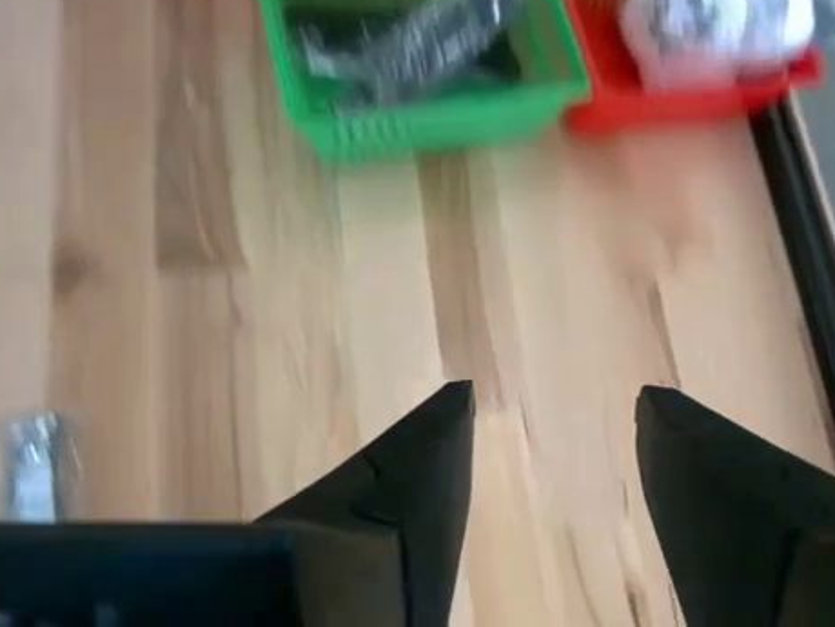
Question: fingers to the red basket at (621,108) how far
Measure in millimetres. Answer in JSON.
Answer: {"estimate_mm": 254}

